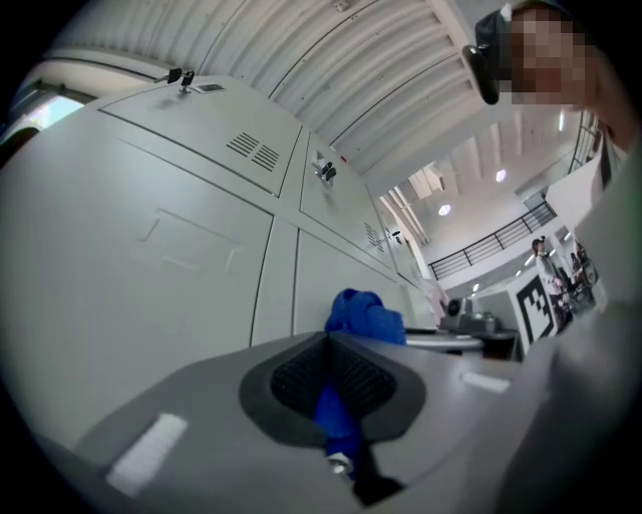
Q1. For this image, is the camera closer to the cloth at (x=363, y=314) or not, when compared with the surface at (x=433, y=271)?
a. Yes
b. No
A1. a.

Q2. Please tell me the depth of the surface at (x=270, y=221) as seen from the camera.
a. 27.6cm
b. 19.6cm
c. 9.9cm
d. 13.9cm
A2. d.

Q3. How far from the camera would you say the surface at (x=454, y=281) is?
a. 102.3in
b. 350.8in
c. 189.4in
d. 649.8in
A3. c.

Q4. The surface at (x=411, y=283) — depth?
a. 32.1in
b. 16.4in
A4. b.

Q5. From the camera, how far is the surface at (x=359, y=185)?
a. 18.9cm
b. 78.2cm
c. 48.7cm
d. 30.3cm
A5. c.

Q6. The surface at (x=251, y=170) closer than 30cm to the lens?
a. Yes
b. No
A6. a.

